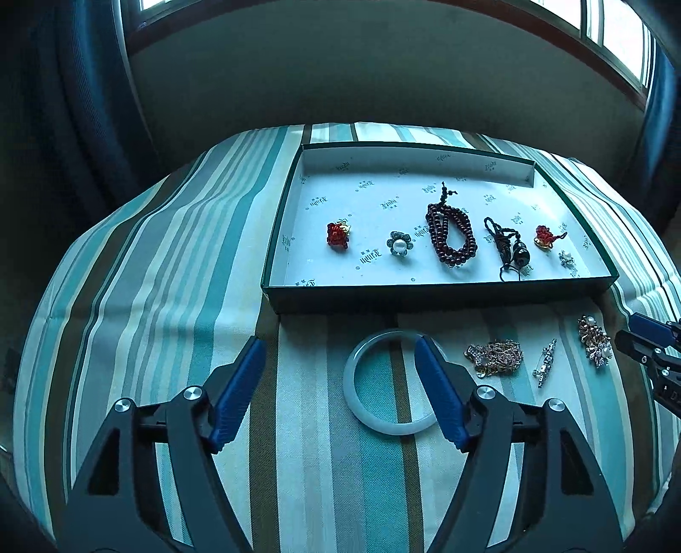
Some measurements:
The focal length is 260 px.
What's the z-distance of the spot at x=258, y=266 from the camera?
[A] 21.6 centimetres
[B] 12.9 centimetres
[A] 21.6 centimetres
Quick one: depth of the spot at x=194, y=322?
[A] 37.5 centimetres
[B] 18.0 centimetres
[B] 18.0 centimetres
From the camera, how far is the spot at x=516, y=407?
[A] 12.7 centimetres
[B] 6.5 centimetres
[B] 6.5 centimetres
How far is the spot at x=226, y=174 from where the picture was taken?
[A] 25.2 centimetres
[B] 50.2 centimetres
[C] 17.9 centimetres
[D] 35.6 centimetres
[D] 35.6 centimetres
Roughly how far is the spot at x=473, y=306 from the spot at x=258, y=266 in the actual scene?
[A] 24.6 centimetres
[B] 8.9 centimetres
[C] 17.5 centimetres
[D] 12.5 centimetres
[C] 17.5 centimetres
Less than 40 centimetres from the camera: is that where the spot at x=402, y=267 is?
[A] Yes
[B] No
[A] Yes
